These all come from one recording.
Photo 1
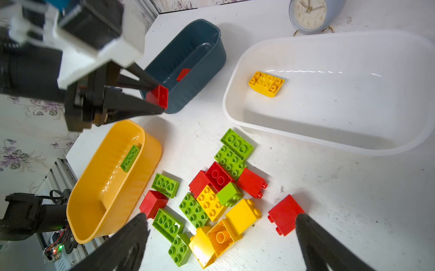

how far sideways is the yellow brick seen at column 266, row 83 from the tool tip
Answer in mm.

right 93

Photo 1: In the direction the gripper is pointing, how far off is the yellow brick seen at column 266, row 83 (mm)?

240

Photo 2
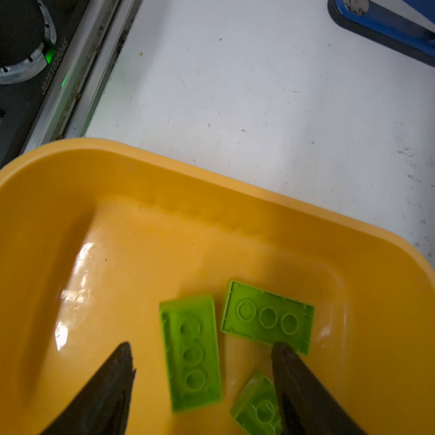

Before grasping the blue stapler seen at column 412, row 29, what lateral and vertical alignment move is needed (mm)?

right 210, up 132

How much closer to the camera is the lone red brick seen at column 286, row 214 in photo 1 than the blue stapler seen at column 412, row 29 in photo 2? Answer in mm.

39

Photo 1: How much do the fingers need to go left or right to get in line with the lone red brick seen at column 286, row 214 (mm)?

right 88

